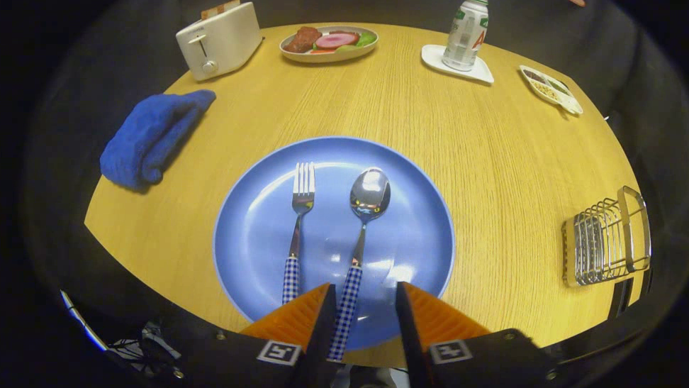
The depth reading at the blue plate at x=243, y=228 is 20.6 centimetres.
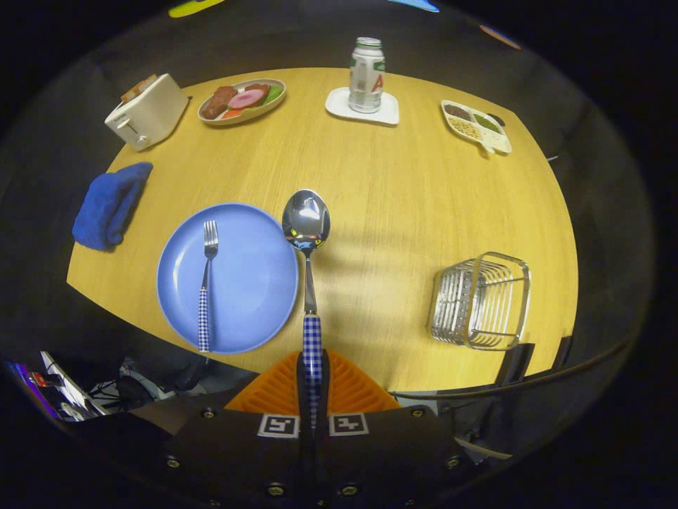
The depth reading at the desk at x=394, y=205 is 31.7 centimetres.
